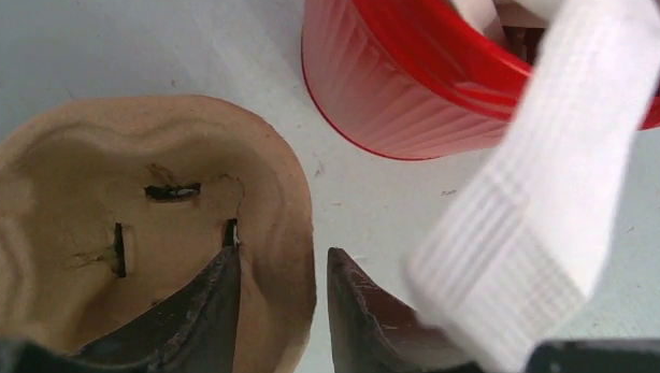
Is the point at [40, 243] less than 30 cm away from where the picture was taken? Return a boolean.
True
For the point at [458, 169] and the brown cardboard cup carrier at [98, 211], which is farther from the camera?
The point at [458, 169]
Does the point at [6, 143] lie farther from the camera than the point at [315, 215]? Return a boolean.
False
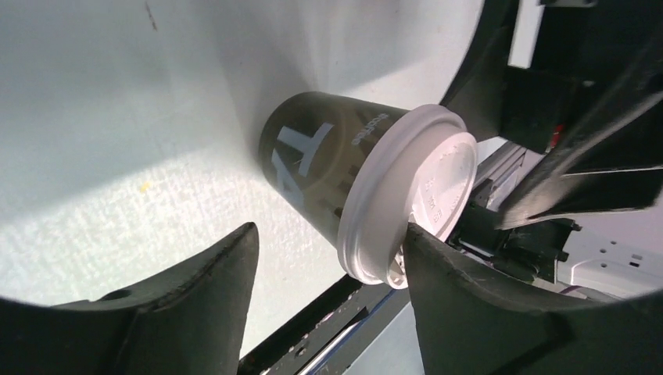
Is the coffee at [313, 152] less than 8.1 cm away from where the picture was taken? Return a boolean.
False
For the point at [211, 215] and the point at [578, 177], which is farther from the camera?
The point at [211, 215]
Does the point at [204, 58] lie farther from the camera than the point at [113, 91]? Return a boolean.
True
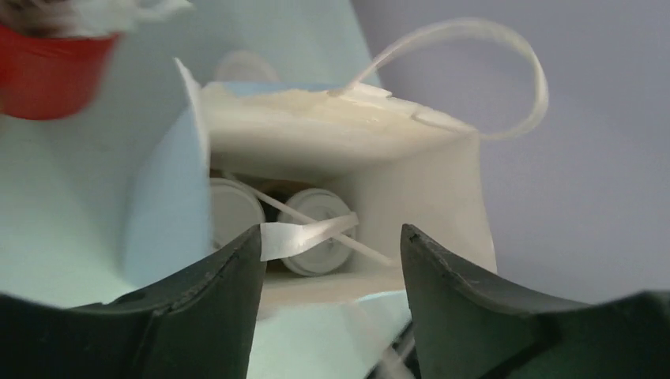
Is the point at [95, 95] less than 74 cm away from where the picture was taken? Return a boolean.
True
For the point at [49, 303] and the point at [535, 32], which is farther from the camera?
The point at [535, 32]
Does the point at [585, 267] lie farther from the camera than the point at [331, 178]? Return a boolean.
True
